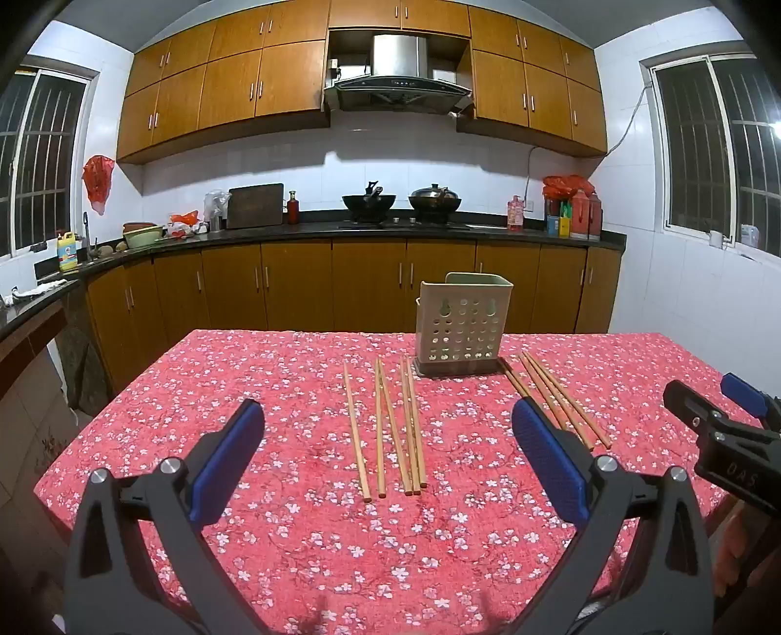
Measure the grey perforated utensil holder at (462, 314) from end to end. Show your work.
Real size ≈ 15.9 cm
Endpoints: (463, 375), (464, 273)
Size in the image = √((464 − 463)² + (375 − 273)²) = 102 px
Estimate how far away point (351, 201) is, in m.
1.62
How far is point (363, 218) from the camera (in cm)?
167.3
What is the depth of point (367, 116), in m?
1.74
